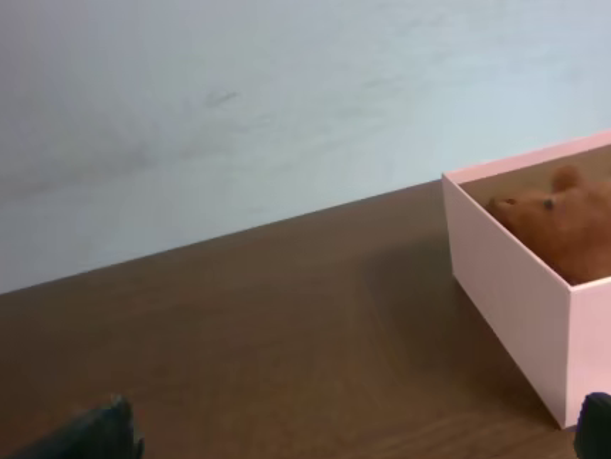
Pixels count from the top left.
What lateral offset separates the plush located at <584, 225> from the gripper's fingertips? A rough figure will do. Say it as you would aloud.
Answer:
One hundred sixty-one millimetres right.
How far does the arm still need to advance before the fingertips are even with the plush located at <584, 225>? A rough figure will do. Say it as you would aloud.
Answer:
Two hundred thirty-eight millimetres.
